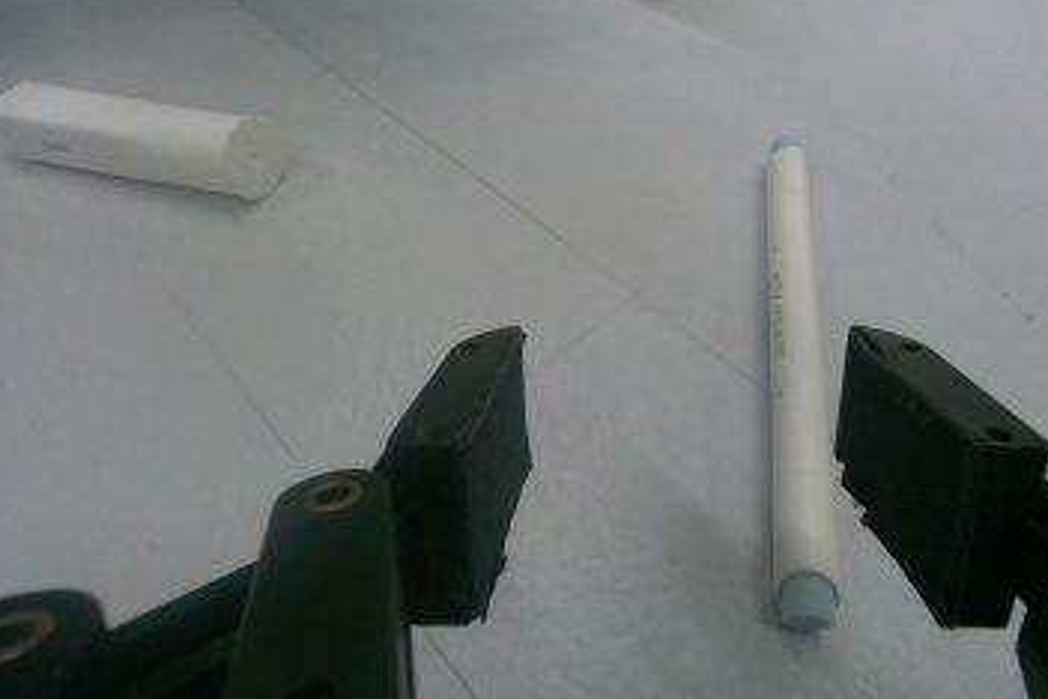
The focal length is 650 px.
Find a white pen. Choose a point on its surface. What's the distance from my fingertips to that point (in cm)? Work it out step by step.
Where the fingertips would meet: at (677, 377), depth ~ 11.2 cm
White pen: at (792, 386), depth ~ 15.1 cm
Forward = object depth - fingertip depth = 15.1 - 11.2 = 3.9 cm
Right of the fingertips ~ 3.0 cm
Down from the fingertips ~ 0.5 cm
Straight-line distance = sqrt(forward**2 + right**2 + down**2) = sqrt(3.9**2 + 3.0**2 + 0.5**2) = 4.9 cm
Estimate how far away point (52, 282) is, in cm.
18.3
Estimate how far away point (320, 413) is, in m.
0.157
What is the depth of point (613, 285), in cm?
18.3
